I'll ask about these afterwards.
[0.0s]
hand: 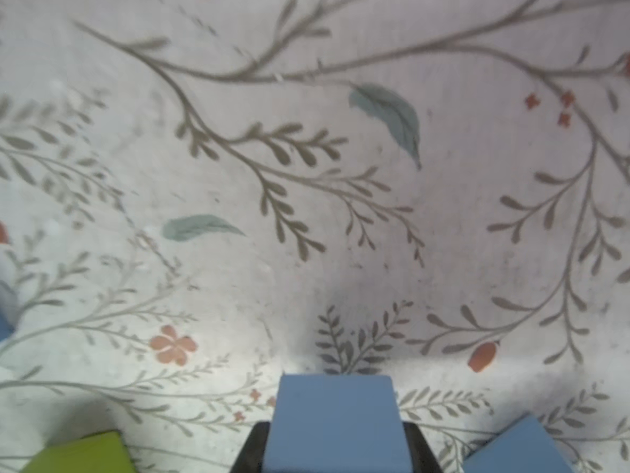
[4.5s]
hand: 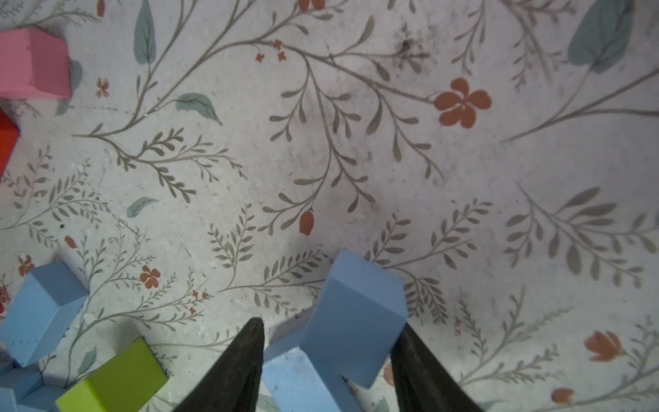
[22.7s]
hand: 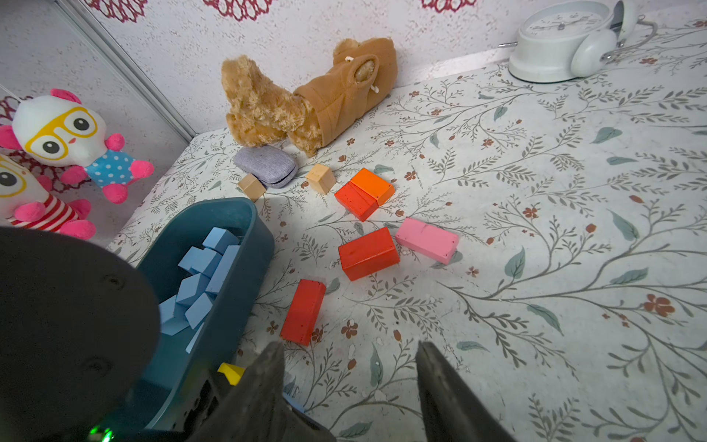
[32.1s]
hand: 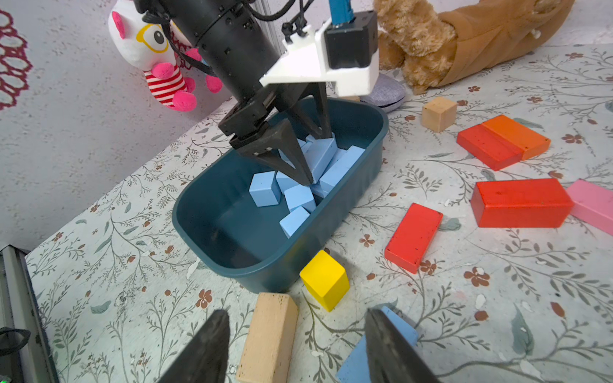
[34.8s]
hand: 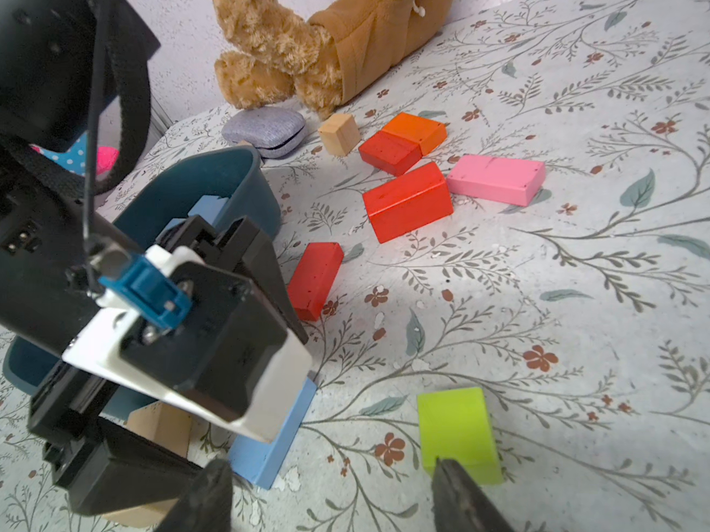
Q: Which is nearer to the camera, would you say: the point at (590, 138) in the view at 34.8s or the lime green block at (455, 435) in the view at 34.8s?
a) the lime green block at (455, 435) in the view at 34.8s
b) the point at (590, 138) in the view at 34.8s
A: a)
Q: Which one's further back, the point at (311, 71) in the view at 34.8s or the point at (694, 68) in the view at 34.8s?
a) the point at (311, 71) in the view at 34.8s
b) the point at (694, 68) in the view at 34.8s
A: a)
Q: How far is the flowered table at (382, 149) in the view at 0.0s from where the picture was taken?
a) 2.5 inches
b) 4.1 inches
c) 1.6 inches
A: b)
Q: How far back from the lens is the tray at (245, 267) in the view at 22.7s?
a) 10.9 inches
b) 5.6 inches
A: a)
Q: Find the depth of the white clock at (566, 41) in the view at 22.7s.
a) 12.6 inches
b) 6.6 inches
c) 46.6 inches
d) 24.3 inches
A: a)
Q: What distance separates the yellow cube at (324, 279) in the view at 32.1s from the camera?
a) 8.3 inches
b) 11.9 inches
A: a)
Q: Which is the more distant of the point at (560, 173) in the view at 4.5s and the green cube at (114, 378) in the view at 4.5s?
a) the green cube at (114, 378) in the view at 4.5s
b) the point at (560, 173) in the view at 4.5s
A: a)
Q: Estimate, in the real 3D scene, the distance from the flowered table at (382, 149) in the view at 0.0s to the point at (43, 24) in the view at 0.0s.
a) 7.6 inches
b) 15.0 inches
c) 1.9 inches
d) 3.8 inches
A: d)
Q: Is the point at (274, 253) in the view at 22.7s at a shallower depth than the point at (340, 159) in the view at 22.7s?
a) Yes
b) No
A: a)
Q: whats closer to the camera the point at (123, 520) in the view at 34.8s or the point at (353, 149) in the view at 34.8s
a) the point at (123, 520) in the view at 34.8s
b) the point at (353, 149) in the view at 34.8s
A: a)
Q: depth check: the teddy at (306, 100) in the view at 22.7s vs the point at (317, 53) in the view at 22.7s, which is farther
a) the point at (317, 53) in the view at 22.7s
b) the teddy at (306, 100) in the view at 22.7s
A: a)
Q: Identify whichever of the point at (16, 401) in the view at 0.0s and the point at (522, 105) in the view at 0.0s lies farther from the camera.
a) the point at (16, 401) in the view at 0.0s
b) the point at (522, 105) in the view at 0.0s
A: a)
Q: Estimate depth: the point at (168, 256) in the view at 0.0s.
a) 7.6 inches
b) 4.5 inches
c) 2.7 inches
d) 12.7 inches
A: b)
